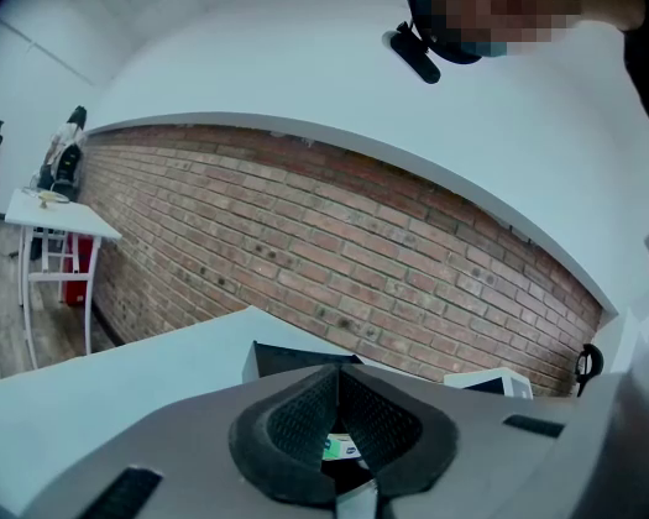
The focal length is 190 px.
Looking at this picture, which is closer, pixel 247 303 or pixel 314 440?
pixel 314 440

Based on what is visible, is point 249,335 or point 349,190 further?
point 349,190

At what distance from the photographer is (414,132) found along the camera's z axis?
49.5cm

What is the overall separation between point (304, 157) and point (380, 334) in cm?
71.3

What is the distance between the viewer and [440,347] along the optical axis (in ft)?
1.815

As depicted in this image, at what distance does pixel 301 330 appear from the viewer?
2.025ft

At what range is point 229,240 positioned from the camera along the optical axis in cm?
69.7

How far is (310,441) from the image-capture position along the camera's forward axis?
6.6 centimetres

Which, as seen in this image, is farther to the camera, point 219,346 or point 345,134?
point 345,134

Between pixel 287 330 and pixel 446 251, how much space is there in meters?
0.614

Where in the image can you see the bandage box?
(339, 449)

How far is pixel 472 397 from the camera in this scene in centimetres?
5.1

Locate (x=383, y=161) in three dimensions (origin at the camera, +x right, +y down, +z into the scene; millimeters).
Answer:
(216, -370, 637)

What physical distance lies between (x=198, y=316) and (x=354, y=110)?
977 millimetres

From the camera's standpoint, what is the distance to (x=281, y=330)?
560 millimetres

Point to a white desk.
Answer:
(56, 218)

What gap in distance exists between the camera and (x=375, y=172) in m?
0.640

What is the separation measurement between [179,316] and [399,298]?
92.6 centimetres

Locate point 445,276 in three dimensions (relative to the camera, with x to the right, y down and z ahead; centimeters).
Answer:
(42.4, 5.4, 57.7)
